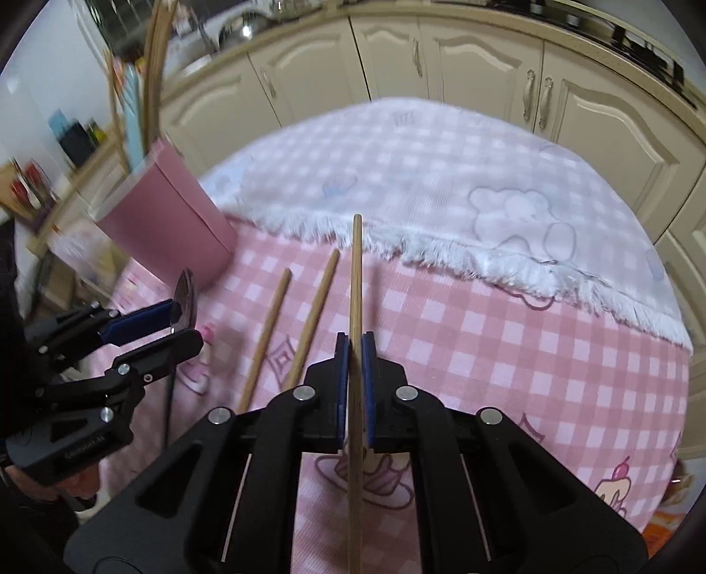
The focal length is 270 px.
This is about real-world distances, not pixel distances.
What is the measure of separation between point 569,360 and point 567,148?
0.592m

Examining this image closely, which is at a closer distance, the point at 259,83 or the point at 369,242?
the point at 369,242

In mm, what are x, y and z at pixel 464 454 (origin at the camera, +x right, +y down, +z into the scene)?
(33, 56, 64)

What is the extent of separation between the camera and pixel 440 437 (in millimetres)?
61

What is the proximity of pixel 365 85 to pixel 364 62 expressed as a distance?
13.7 cm

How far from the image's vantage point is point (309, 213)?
20.7cm

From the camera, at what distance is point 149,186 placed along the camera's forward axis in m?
0.127

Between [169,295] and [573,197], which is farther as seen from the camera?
[169,295]

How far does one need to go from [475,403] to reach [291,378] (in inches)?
4.02

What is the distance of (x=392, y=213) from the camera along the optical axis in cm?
18.8

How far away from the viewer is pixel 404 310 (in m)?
0.154

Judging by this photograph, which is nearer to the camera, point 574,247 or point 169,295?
point 574,247

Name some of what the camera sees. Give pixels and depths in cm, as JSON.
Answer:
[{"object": "tabletop", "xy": [508, 336], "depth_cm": 13.0}]

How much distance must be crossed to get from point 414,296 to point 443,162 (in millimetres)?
120

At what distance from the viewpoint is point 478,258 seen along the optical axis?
0.151m

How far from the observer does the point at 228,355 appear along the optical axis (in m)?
0.165

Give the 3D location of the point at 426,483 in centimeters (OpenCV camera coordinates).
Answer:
(1.6, 4.8, 4.6)

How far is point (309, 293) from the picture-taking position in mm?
174
